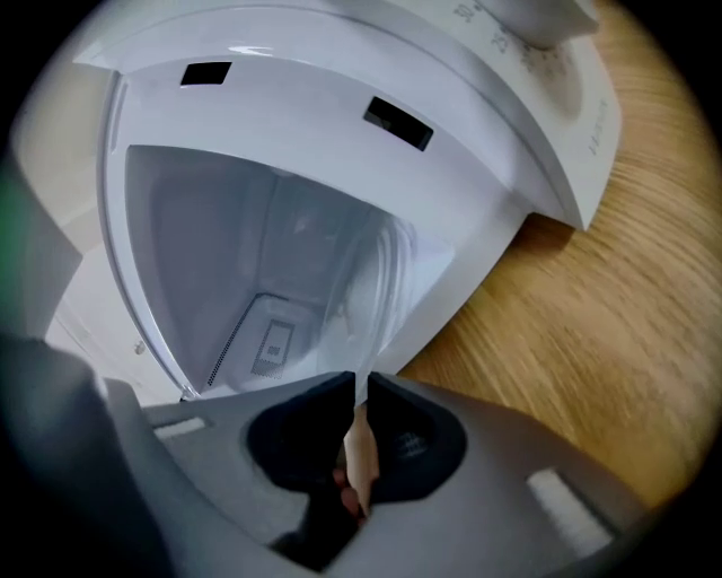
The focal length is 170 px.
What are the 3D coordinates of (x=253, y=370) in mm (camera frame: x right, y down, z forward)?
(-197, 149, 259)

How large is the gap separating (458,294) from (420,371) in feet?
0.271

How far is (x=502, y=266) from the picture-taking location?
0.094m

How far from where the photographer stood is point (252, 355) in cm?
28.2

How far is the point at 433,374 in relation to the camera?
122mm

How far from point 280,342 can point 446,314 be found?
350 millimetres

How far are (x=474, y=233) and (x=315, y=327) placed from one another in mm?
374

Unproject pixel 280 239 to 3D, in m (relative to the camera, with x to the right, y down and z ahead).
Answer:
(-0.165, -0.098, 0.316)

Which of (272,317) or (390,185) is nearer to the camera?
(390,185)

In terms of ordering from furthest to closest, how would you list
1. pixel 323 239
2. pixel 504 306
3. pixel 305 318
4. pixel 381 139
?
1. pixel 305 318
2. pixel 323 239
3. pixel 504 306
4. pixel 381 139

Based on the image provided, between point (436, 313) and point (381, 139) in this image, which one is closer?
point (381, 139)

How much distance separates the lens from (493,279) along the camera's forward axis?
0.325 feet

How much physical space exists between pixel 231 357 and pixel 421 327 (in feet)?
1.041

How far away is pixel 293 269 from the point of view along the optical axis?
0.362 meters

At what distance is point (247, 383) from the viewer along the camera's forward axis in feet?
0.761

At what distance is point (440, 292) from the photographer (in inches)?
3.62

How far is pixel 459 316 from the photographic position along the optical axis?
118 millimetres

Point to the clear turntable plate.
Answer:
(378, 288)
